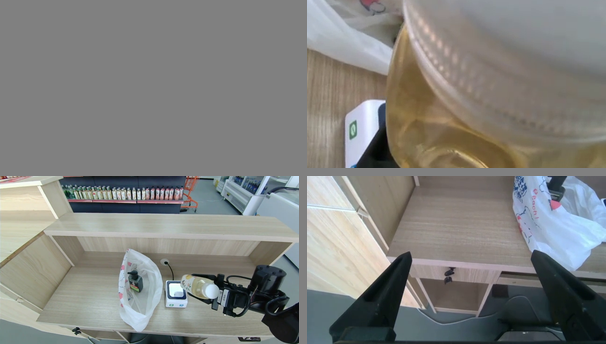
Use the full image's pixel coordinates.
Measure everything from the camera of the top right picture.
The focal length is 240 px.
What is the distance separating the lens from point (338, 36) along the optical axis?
0.240 metres

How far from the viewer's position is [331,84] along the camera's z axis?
25.6cm

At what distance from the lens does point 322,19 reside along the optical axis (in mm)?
229

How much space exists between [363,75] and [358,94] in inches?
1.10

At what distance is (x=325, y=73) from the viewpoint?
25.7 cm

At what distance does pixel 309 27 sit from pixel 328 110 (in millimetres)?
84

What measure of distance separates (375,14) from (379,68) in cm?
11.8

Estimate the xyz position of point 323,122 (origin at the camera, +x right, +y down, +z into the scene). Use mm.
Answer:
(-130, 38, 232)

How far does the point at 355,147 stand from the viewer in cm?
20.5

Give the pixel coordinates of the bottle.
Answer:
[520, 115]

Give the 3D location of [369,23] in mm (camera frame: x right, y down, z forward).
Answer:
(-117, -81, 326)

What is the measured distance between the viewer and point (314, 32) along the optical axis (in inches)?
9.58

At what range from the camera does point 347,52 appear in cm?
25.6

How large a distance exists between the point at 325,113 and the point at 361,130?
5.7cm

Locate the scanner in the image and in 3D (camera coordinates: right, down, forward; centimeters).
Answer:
(363, 130), at (-8.1, 4.0, 20.7)

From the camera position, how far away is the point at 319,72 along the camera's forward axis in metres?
0.253
